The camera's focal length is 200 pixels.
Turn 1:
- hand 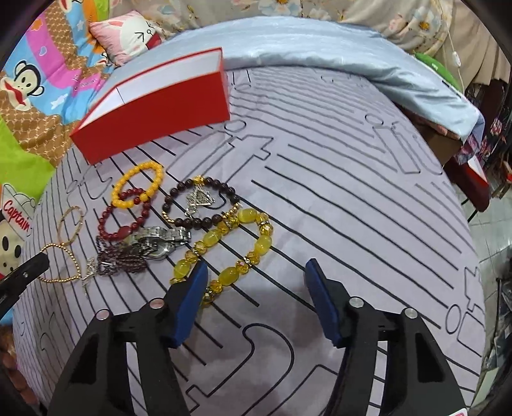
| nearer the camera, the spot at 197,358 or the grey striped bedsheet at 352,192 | the spot at 197,358 |
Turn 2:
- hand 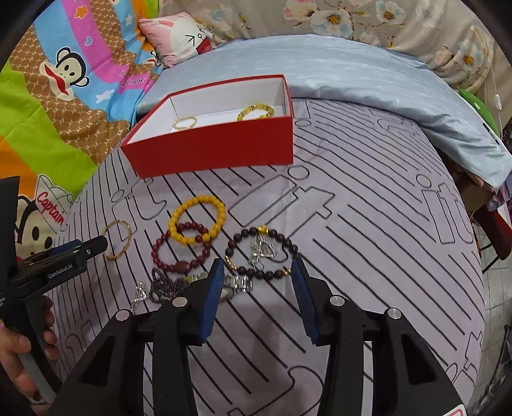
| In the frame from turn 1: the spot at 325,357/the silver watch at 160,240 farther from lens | the silver watch at 160,240 |
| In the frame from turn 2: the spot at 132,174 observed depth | 27.6 cm |
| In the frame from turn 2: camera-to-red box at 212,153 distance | 22.3 cm |
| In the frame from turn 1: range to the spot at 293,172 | 16.5 cm |
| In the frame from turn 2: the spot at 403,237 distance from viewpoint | 15.8 cm |
